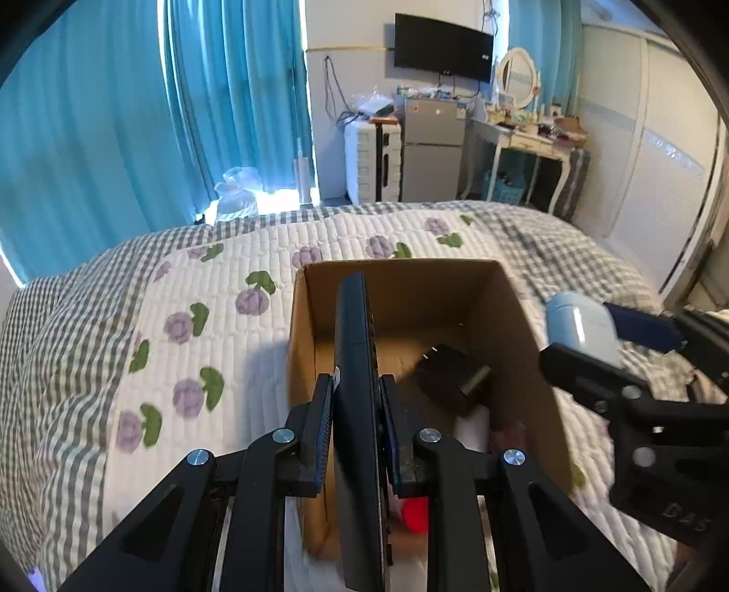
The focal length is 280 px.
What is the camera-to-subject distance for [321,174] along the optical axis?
6.105ft

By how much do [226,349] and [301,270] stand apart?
0.474ft

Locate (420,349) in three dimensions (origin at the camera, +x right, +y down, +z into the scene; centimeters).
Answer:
(7.4, 4.3, 30.2)

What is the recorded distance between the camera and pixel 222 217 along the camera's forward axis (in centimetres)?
130.1

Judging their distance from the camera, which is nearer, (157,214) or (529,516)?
(529,516)

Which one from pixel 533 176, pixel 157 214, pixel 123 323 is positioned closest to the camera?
pixel 123 323

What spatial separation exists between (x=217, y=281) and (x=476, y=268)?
0.323 metres

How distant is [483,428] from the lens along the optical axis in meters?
0.227

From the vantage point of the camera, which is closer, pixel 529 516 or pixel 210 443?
pixel 529 516

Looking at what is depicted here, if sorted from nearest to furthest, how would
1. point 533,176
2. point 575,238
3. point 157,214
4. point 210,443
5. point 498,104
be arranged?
1. point 210,443
2. point 575,238
3. point 157,214
4. point 498,104
5. point 533,176

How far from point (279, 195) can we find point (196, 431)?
2031mm

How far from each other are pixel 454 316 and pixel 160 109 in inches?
76.79

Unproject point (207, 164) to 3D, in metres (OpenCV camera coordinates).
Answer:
(-1.069, -1.075, 1.645)

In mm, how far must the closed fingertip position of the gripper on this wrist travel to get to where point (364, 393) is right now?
30

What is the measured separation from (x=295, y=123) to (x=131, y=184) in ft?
3.783

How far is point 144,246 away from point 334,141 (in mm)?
1685

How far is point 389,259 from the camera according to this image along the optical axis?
23.2 cm

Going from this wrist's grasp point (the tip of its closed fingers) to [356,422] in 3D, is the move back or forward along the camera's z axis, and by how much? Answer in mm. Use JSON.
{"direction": "back", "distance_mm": 38}

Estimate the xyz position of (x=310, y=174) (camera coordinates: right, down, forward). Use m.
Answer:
(-0.316, -1.005, 1.872)

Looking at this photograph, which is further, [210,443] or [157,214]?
[157,214]

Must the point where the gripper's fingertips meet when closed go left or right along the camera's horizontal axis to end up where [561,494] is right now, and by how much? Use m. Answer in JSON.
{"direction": "right", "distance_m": 0.053}

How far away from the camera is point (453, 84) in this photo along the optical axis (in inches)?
54.47

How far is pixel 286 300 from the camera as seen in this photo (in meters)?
0.342

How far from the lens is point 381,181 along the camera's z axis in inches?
61.90

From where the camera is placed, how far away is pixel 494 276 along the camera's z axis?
24.2 cm

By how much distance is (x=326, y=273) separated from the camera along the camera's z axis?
0.237 metres

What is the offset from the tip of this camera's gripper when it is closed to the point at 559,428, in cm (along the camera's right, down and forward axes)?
(14.7, 4.9, 1.7)
